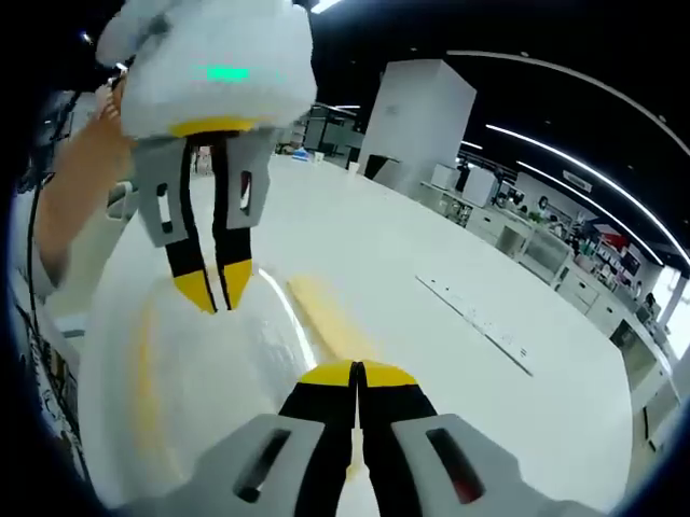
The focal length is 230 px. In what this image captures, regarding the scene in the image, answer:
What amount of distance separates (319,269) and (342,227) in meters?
0.21

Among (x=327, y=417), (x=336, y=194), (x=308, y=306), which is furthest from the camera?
(x=336, y=194)

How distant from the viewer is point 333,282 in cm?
34.9

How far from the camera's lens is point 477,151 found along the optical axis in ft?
15.92

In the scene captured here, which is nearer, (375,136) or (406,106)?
(406,106)

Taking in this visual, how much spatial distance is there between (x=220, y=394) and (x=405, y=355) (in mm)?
209

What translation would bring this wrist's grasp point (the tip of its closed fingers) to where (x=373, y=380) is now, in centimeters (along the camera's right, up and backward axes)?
(-0.5, 0.6, 4.1)

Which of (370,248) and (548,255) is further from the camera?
(548,255)

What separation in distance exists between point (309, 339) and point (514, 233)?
7.604 feet

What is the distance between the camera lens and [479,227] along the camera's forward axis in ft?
6.92

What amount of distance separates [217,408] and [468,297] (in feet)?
1.46

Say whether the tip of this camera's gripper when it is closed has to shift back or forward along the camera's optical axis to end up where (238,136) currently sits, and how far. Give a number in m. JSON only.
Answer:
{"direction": "back", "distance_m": 0.027}

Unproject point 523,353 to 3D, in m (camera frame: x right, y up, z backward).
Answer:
(0.288, -0.158, -0.296)

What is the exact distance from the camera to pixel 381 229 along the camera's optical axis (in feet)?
2.02

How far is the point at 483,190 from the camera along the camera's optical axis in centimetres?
209.5

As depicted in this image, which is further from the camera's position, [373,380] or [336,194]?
[336,194]

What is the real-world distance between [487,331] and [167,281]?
50.8 centimetres

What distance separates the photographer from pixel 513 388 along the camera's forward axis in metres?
0.23

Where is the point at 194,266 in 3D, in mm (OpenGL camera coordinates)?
(-101, -2, -114)

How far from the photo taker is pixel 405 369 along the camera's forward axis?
0.774 ft

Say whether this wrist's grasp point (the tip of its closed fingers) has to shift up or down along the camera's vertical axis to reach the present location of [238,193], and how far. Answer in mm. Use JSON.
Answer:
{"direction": "up", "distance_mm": 97}

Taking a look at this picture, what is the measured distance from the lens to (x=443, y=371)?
0.802ft

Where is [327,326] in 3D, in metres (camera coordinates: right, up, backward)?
(-0.037, -0.077, -0.266)

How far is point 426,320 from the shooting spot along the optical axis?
12.79 inches

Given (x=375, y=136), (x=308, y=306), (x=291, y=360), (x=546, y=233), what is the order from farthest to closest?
(x=375, y=136) → (x=546, y=233) → (x=308, y=306) → (x=291, y=360)

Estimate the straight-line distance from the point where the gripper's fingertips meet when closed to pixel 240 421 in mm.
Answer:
134

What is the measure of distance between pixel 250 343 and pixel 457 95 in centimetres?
381.2
